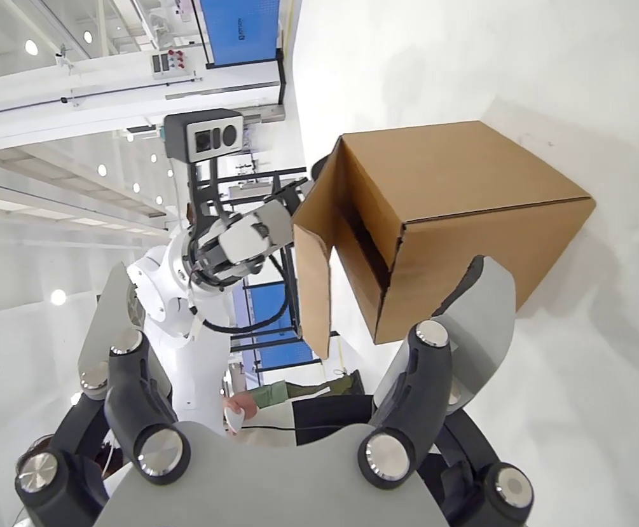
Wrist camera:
So how far away from us is the carton located at (456, 205) in this picture? Give it in centimetres. Format: JSON Answer: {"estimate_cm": 11.0}
